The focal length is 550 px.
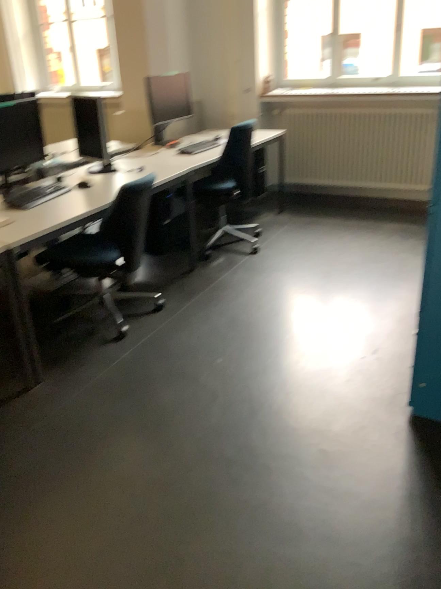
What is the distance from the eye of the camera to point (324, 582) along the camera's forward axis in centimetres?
163

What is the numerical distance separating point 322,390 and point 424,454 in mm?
528

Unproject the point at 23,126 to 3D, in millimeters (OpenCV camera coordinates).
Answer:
(-1101, -937, 3018)

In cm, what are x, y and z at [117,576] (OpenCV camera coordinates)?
(-32, 87, 168)

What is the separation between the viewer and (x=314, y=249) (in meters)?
4.04

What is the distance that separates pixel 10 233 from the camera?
95.5 inches

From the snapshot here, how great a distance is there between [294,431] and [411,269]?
6.00ft

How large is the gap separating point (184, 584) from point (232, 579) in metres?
0.15

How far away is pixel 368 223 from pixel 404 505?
2987mm

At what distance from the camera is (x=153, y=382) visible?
2604 millimetres

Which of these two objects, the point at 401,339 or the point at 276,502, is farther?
the point at 401,339

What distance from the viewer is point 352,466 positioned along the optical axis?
2045mm

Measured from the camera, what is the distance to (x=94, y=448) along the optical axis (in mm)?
2188

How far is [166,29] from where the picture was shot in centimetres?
459

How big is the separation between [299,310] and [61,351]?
1.36 meters

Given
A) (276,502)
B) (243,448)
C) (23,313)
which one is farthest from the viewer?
(23,313)

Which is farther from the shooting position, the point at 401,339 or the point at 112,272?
the point at 112,272

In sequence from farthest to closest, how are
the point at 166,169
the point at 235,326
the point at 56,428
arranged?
the point at 166,169, the point at 235,326, the point at 56,428

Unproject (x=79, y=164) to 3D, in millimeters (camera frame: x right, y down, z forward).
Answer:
(-883, -811, 3395)

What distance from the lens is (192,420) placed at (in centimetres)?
232

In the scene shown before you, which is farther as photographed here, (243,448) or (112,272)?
(112,272)

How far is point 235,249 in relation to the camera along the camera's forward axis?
13.5 ft

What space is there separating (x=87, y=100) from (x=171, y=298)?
1.36 m
